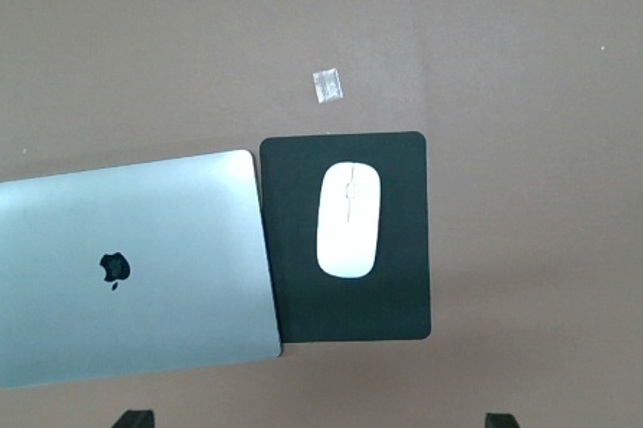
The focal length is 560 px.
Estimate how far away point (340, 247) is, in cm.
54.1
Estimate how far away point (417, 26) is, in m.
0.533
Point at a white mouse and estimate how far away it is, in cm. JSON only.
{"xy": [349, 193], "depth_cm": 53.8}
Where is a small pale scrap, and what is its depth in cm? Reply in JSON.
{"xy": [327, 85], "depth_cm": 54.2}
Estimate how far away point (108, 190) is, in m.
0.547
